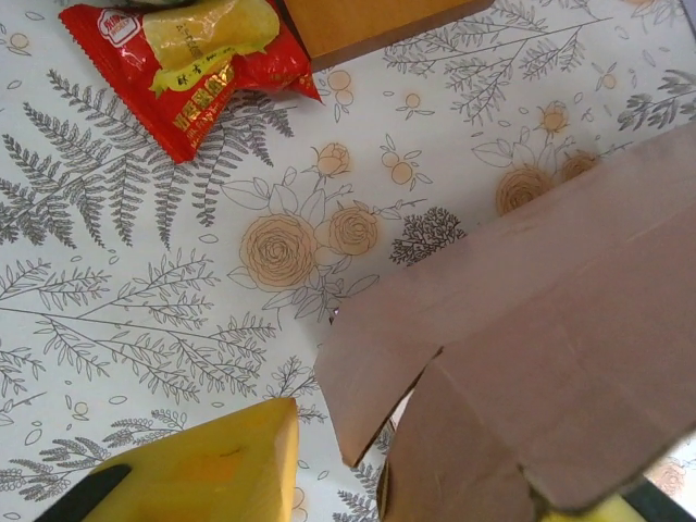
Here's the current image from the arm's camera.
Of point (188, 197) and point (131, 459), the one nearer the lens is point (131, 459).
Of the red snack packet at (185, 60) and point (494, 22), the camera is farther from point (494, 22).
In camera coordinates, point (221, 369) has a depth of 8.5 inches.
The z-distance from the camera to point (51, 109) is 8.1 inches.
